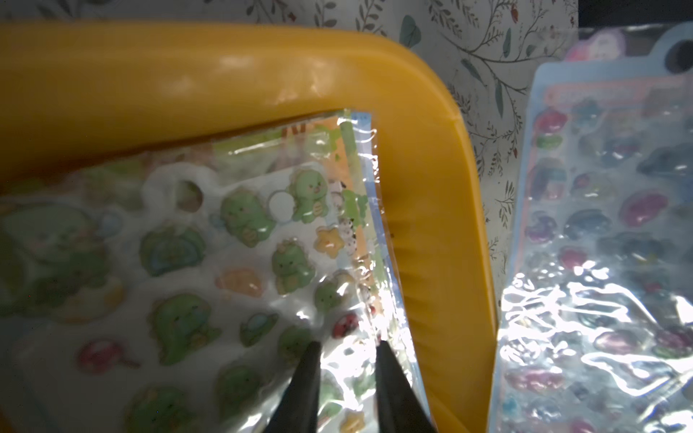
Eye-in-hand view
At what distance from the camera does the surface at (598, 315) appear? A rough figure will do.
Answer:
The surface at (598, 315) lies at roughly 0.10 metres from the camera.
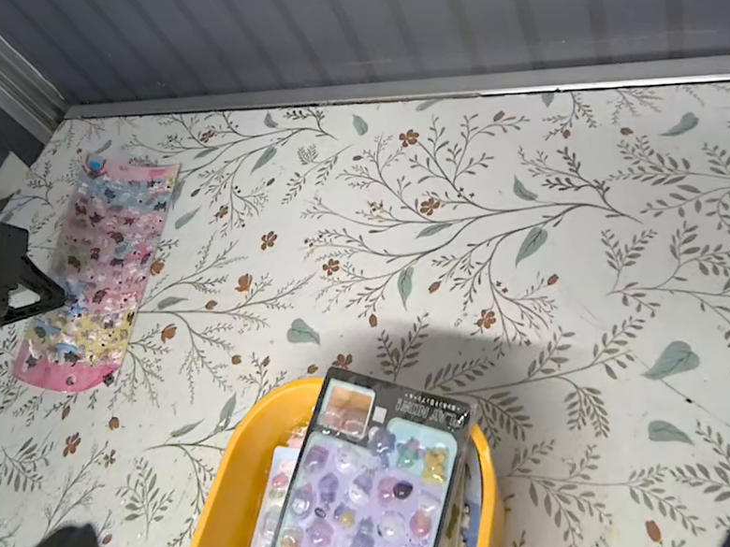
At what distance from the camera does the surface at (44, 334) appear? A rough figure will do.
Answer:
The surface at (44, 334) lies at roughly 0.62 metres from the camera.
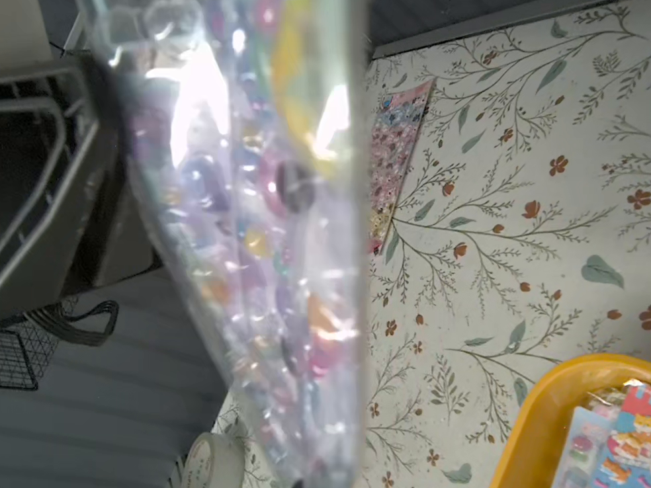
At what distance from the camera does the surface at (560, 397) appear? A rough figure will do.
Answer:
The surface at (560, 397) lies at roughly 0.25 metres from the camera.
